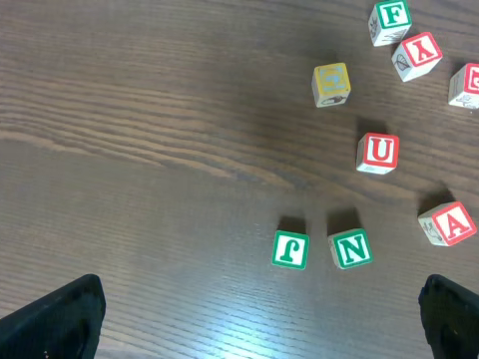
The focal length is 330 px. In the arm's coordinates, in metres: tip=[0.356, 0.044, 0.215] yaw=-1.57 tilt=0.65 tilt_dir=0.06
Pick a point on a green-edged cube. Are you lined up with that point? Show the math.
Green-edged cube: at (290, 242)
Going straight down, the gripper lands at: (268, 258)
Gap right in the picture ≈ 0.020 m
Gap up in the picture ≈ 0.015 m
Picture right, in the arm's axes = (cos(yaw), sin(yaw)) = (cos(-1.57), sin(-1.57)) = (0.001, -1.000)
Picture up, in the arm's axes = (-sin(yaw), cos(yaw)) = (1.000, 0.001)
Move = gap right · picture right + gap up · picture up = 0.020 · (0.001, -1.000) + 0.015 · (1.000, 0.001) = (0.015, -0.020) m
New position = tip + move = (0.356, 0.044) + (0.015, -0.020) = (0.371, 0.024) m
Distance to move = √(0.015² + (-0.020)²) = 0.025 m
Lined up (within 0.02 m)? 0.025 ≥ 0.02, so no
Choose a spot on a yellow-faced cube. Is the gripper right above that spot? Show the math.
Yellow-faced cube: at (330, 80)
Going straight down, the gripper lands at: (268, 258)
Gap right in the picture ≈ 0.060 m
Gap up in the picture ≈ 0.169 m
Picture right, in the arm's axes = (cos(yaw), sin(yaw)) = (cos(-1.57), sin(-1.57)) = (0.001, -1.000)
Picture up, in the arm's axes = (-sin(yaw), cos(yaw)) = (1.000, 0.001)
Move = gap right · picture right + gap up · picture up = 0.060 · (0.001, -1.000) + 0.169 · (1.000, 0.001) = (0.169, -0.060) m
New position = tip + move = (0.356, 0.044) + (0.169, -0.060) = (0.525, -0.016) m
Distance to move = √(0.169² + (-0.060)²) = 0.179 m
Lined up (within 0.02 m)? 0.179 ≥ 0.02, so no
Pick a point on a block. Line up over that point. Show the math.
Block: at (390, 18)
Going straight down, the gripper lands at: (268, 258)
Gap right in the picture ≈ 0.121 m
Gap up in the picture ≈ 0.234 m
Picture right, in the arm's axes = (cos(yaw), sin(yaw)) = (cos(-1.57), sin(-1.57)) = (0.001, -1.000)
Picture up, in the arm's axes = (-sin(yaw), cos(yaw)) = (1.000, 0.001)
Move = gap right · picture right + gap up · picture up = 0.121 · (0.001, -1.000) + 0.234 · (1.000, 0.001) = (0.234, -0.121) m
New position = tip + move = (0.356, 0.044) + (0.234, -0.121) = (0.590, -0.077) m
Distance to move = √(0.234² + (-0.121)²) = 0.263 m
Lined up already (within 0.02 m)? 0.263 ≥ 0.02, so no
